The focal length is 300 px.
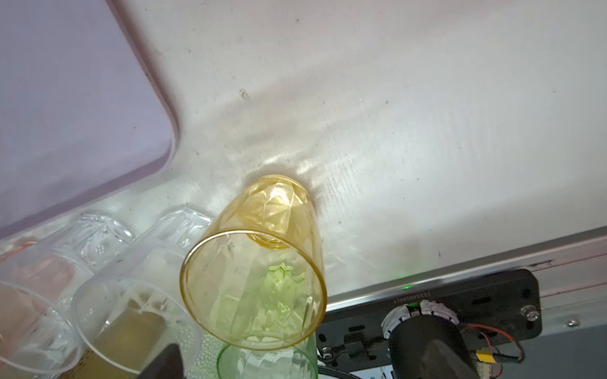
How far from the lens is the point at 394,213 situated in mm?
242

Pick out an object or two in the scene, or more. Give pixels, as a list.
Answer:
- green glass (268, 376)
- amber-yellow glass (259, 260)

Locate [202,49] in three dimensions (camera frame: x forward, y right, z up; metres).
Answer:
(0.201, -0.068, 0.088)

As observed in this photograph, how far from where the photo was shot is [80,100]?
0.720 ft

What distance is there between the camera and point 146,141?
0.751ft

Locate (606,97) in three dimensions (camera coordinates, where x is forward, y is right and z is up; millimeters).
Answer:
(196, 195, 56)

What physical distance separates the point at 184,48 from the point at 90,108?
0.087 metres

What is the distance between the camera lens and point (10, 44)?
0.207m

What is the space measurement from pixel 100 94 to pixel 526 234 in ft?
1.114

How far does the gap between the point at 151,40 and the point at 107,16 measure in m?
0.029

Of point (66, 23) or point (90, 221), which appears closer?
point (66, 23)

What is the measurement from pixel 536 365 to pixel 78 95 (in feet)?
1.483

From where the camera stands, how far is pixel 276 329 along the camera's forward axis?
0.664 feet

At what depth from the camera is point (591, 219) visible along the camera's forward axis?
23.2 cm

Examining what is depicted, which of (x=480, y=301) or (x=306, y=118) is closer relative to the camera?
(x=306, y=118)

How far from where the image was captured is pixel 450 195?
0.761 ft

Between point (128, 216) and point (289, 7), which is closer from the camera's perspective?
point (289, 7)

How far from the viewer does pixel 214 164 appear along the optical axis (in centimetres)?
23.6
